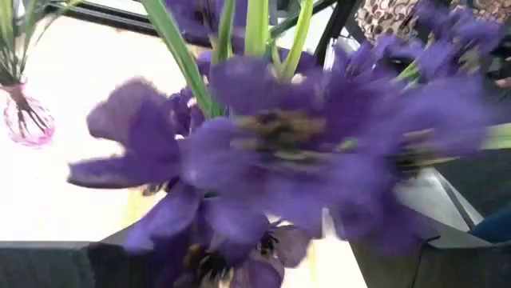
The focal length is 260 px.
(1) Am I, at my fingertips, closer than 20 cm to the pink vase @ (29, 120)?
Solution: No
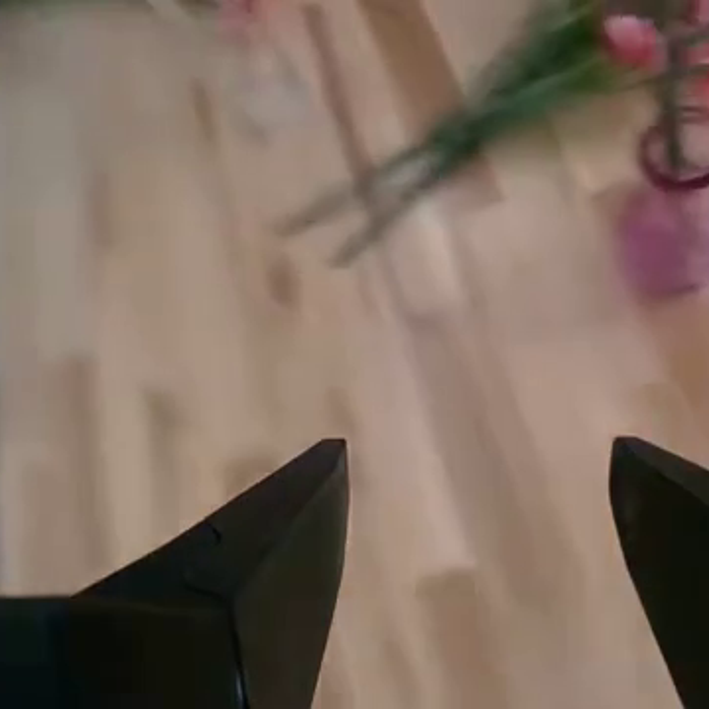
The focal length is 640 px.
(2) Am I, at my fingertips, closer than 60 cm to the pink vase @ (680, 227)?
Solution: Yes
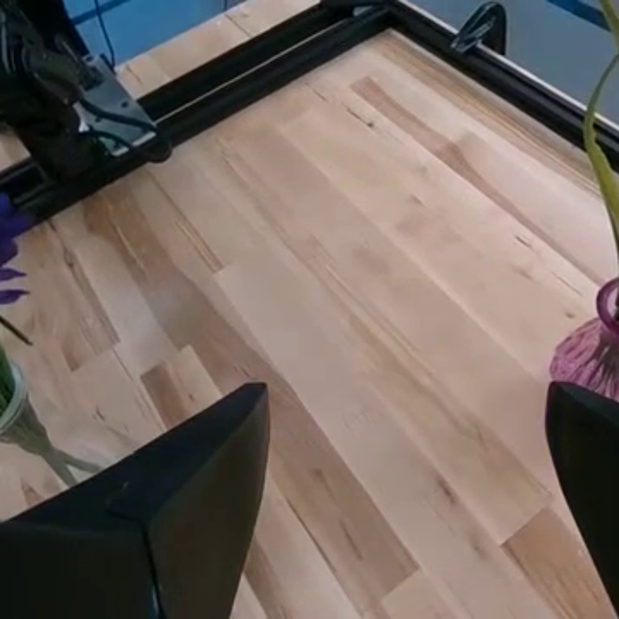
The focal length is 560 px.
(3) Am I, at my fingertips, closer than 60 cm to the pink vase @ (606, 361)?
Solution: Yes
